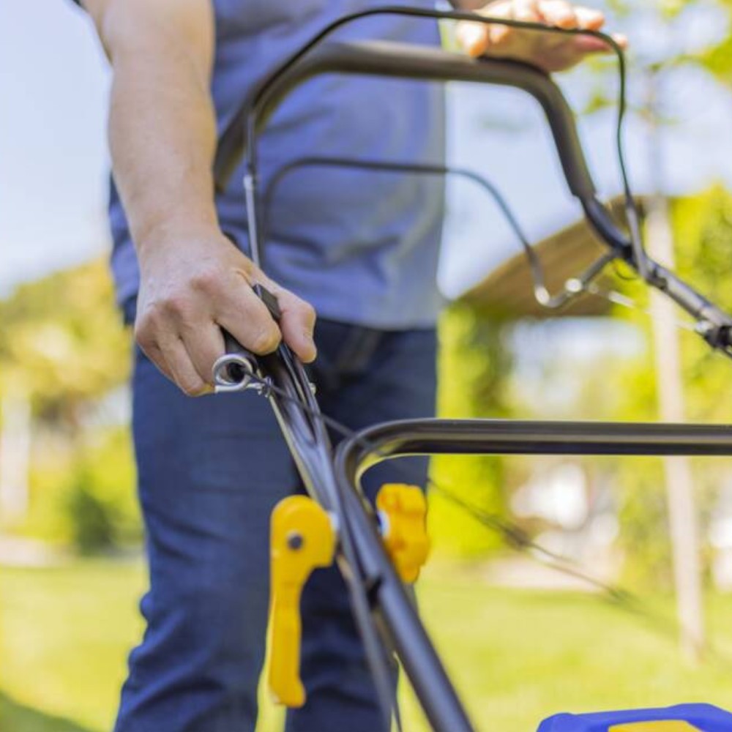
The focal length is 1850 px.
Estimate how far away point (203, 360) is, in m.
1.15
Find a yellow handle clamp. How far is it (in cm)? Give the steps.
Pixel: (287, 585)
Endpoints: (281, 703), (303, 495)
Size in the image = sqrt((303 - 281)^2 + (703 - 495)^2) = 209 px
Real size ≈ 11.5 cm
Distance = focal length * real size / size in the image = 1850 * 11.5 / 209 = 101.8 cm
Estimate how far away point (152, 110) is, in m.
1.31
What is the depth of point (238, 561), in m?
1.44
